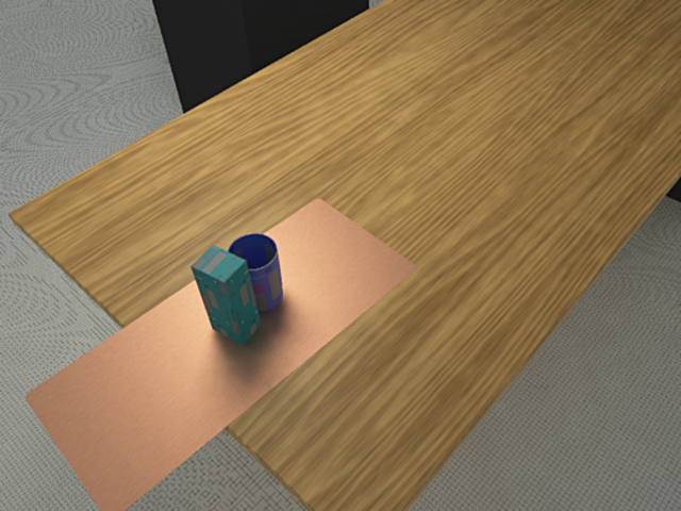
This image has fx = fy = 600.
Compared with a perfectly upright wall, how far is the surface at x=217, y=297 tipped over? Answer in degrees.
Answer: 0°
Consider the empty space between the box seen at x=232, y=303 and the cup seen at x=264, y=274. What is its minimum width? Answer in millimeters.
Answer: 11 mm
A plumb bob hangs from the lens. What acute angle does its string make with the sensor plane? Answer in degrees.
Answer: 48°
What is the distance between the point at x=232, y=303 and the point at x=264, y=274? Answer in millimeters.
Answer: 84 mm
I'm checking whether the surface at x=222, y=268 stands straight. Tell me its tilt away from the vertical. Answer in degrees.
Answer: 90°
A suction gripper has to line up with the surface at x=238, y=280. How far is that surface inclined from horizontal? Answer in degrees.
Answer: 90°
